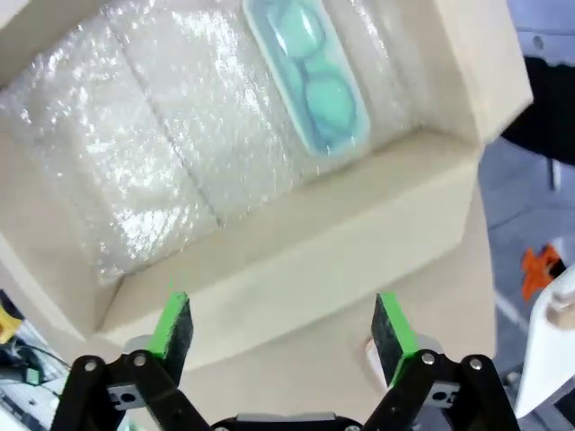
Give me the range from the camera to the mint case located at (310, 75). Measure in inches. about 9.4 inches
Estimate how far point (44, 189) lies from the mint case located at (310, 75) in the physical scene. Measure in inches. about 10.3 inches
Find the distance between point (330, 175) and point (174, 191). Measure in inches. about 5.6 inches
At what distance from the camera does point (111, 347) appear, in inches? about 14.0 inches
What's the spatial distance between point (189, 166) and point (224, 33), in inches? about 4.8 inches
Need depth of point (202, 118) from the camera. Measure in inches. about 10.5 inches
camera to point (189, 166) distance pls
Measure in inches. about 11.0 inches
